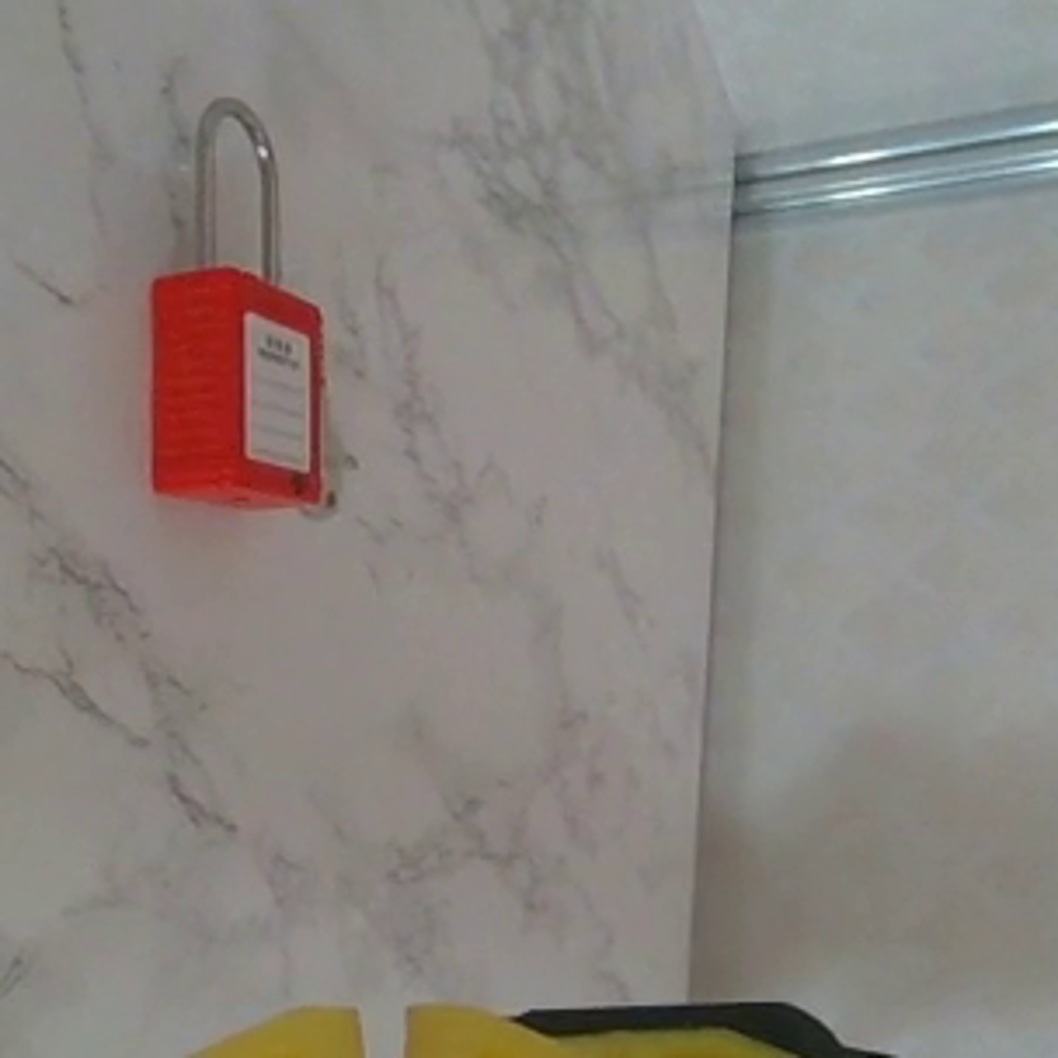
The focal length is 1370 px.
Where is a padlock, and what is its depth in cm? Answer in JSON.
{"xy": [231, 335], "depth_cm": 27.7}
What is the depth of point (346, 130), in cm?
36.2
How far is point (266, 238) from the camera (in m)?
0.312
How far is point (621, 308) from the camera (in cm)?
59.2
